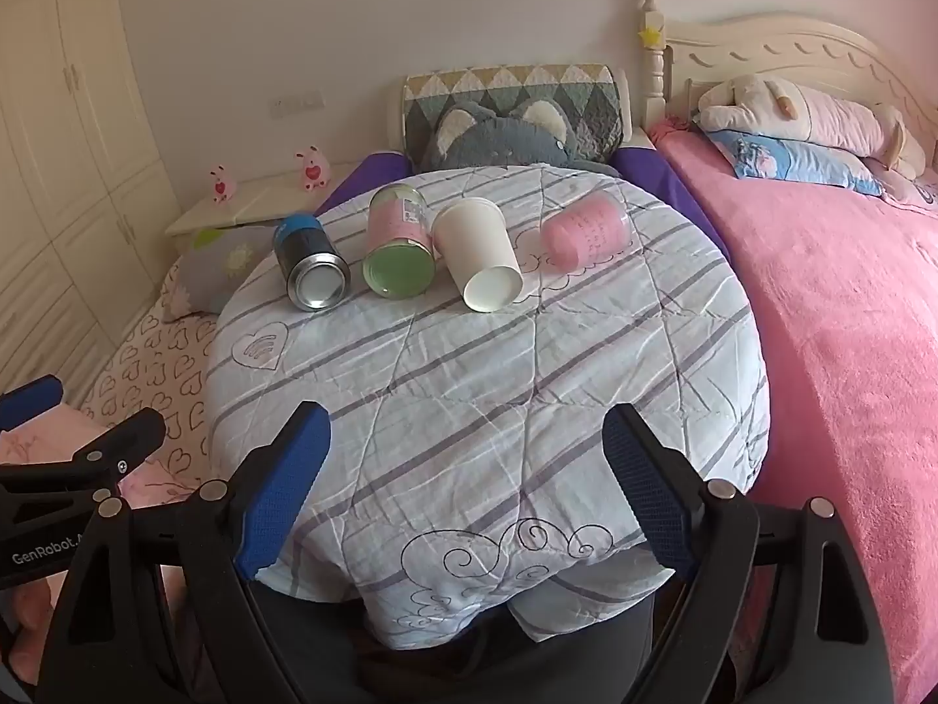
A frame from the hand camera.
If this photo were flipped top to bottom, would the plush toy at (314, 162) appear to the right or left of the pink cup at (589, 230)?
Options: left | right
left
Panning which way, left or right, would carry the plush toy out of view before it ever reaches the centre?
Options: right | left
right
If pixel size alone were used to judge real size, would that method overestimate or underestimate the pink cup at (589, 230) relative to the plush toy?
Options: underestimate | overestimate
overestimate
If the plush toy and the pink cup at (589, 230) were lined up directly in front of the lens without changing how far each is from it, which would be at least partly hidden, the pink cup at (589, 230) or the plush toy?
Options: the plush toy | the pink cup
the plush toy
